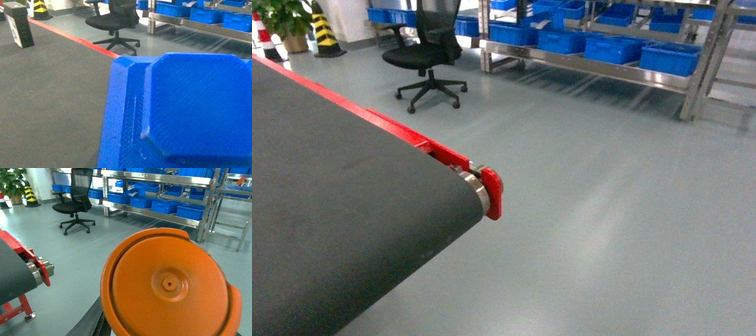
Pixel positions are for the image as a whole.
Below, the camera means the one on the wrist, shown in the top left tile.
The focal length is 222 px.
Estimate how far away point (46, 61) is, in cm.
67.9
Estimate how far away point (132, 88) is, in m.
0.07
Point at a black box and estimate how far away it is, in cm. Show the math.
Position in the image: (20, 23)
Endpoints: (13, 2), (23, 47)
Span in the image = sqrt((23 - 13)**2 + (47 - 2)**2) = 46 px
True span ~ 15.3 cm
Depth = focal length * true span / span in the image = 222 * 15.3 / 46 = 73.8 cm
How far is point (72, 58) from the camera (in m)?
0.71
